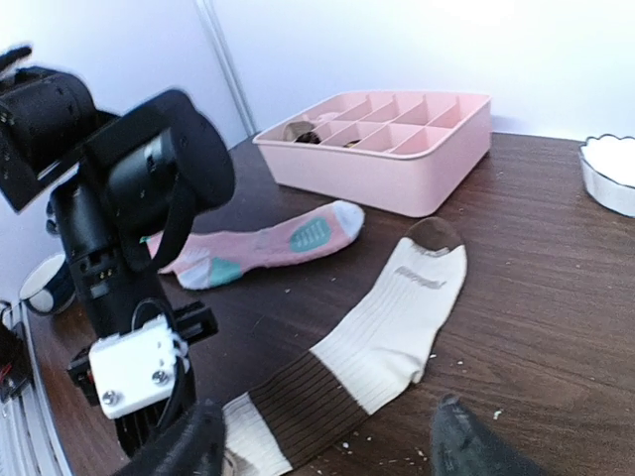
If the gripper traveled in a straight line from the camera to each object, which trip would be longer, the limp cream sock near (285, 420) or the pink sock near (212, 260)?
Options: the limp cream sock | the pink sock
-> the pink sock
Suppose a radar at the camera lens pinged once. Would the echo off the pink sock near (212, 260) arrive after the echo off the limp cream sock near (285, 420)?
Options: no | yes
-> yes
